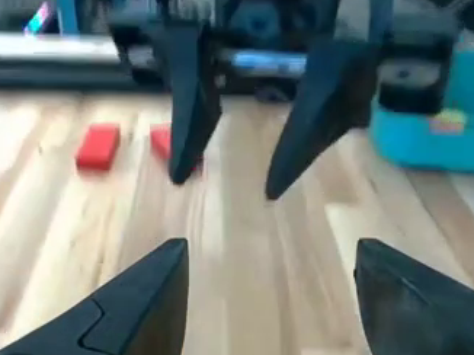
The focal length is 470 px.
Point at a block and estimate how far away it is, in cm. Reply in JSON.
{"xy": [96, 152], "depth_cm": 42.9}
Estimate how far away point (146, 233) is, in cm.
36.4
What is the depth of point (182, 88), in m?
0.233
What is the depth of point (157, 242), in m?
0.357
